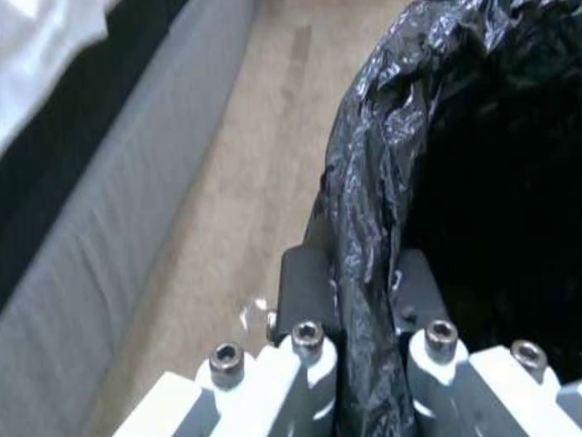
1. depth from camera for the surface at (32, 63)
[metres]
Close to 0.339 metres.
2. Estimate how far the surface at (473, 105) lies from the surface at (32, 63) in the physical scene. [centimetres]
They're about 34.2 centimetres apart.
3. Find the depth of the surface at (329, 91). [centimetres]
Somewhere near 95.6 centimetres.
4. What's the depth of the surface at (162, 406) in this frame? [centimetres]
Roughly 7.9 centimetres from the viewpoint.
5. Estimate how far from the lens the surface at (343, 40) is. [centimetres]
Roughly 110.9 centimetres from the viewpoint.
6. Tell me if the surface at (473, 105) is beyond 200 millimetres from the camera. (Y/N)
N
